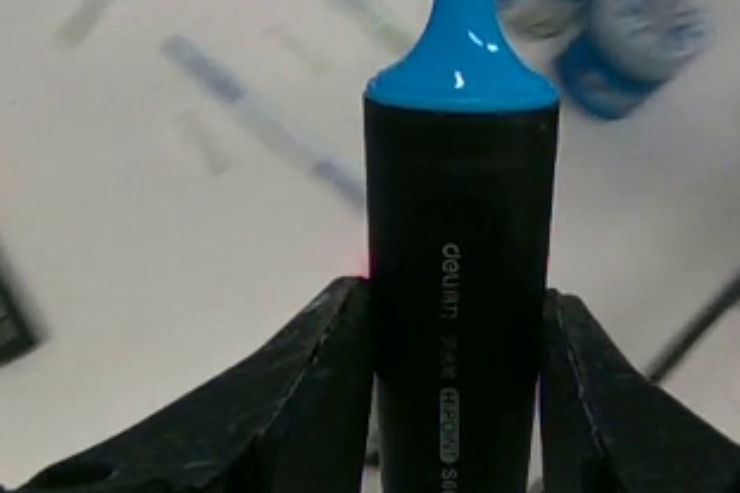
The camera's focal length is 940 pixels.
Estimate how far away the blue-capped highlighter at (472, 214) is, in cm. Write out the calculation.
Actual size ≈ 2.6 cm
Edge pixels: (370, 214), (550, 214)
Size in pixels = 550 − 370 = 180 px
Depth = focal length × actual size ÷ size in pixels = 940 × 2.6 ÷ 180 = 13.6 cm
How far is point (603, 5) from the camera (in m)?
0.494
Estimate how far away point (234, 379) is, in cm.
10.2
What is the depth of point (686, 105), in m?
0.582
